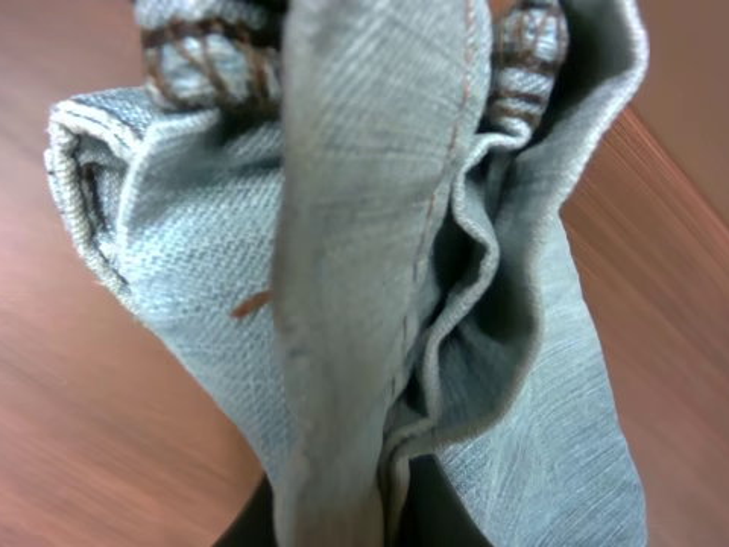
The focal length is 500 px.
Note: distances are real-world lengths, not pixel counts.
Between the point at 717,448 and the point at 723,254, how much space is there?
14.0cm

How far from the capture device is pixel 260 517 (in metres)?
0.061

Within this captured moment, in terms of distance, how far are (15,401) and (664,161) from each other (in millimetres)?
399

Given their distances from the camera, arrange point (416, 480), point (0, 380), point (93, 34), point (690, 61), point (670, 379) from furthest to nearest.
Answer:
point (670, 379) → point (690, 61) → point (93, 34) → point (0, 380) → point (416, 480)

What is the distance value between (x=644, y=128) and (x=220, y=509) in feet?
1.145

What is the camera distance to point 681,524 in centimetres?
32.8

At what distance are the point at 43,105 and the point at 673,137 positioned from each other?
0.369 meters

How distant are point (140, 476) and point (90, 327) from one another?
0.210 feet

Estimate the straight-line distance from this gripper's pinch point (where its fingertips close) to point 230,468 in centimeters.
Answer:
14.1

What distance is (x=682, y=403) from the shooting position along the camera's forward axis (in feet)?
1.103

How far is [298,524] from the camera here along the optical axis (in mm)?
62

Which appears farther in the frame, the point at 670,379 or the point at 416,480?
the point at 670,379

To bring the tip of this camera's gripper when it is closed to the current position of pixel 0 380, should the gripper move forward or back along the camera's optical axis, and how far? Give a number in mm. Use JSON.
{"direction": "forward", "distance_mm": 87}

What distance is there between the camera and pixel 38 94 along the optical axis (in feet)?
0.638

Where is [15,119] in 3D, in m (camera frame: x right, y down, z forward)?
(-0.137, -0.061, 0.191)

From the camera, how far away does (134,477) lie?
0.198m

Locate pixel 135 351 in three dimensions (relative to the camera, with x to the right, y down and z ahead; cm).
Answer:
(-9.5, 3.2, 20.2)

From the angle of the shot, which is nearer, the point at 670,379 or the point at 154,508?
the point at 154,508

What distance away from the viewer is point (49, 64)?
0.197m

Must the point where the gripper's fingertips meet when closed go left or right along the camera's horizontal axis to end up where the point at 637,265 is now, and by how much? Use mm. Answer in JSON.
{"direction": "right", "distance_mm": 183}

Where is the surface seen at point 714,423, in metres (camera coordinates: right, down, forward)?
(0.248, 0.106, 0.348)

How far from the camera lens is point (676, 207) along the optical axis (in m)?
0.346

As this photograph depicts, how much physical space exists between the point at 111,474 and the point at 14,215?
0.109 meters

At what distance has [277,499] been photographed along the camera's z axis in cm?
6.5

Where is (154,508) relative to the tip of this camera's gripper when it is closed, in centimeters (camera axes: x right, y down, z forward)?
(-8.5, 6.3, 10.6)

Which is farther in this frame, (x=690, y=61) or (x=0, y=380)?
(x=690, y=61)

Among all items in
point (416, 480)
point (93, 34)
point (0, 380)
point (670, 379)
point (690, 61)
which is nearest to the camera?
point (416, 480)
